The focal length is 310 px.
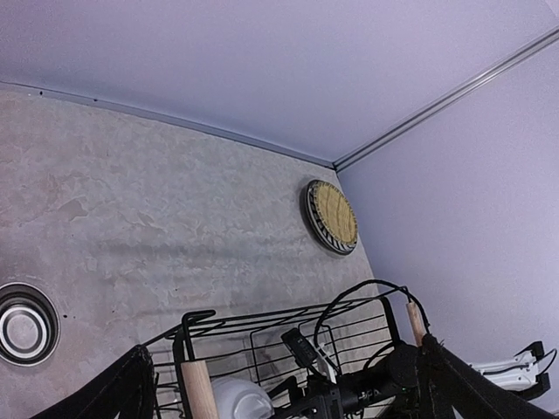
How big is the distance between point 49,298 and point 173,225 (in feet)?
0.735

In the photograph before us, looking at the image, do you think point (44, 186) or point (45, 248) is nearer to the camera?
point (45, 248)

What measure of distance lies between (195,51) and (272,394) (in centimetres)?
54.6

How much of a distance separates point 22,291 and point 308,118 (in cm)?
69.2

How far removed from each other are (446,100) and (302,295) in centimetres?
70.6

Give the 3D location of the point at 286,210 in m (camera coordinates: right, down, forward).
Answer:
(0.015, 0.001, 0.702)

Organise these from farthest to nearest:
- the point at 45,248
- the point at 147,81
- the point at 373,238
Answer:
the point at 373,238 > the point at 147,81 > the point at 45,248

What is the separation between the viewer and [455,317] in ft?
2.494

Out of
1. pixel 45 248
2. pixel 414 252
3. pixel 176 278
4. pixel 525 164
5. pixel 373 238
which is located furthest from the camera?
pixel 373 238

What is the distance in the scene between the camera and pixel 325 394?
320 millimetres

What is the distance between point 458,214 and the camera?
787 mm

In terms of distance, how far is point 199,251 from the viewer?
47.9cm

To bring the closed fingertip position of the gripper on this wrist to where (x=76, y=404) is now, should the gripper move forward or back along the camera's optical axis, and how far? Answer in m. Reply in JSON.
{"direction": "back", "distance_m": 0.039}

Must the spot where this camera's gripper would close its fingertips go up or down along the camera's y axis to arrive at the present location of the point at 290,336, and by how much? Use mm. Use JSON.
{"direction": "down", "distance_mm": 115}

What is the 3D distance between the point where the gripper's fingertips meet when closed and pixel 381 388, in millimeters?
340

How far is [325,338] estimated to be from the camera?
60.2 cm

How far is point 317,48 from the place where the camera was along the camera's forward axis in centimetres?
52.9

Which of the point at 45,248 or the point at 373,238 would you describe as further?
the point at 373,238

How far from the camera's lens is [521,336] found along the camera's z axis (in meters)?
0.620

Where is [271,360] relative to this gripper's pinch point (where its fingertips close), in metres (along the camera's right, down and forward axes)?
(-0.017, 0.203, 0.384)

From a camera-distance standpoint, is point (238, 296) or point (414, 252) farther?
point (414, 252)

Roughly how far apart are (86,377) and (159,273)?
7.11 inches

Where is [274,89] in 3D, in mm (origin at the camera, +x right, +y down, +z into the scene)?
(-12, -252, 613)

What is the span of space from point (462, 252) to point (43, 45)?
1.048 meters

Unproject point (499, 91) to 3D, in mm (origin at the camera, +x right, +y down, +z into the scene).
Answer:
(645, -351, 704)

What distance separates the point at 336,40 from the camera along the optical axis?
0.520 metres

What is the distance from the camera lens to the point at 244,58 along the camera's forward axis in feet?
1.669
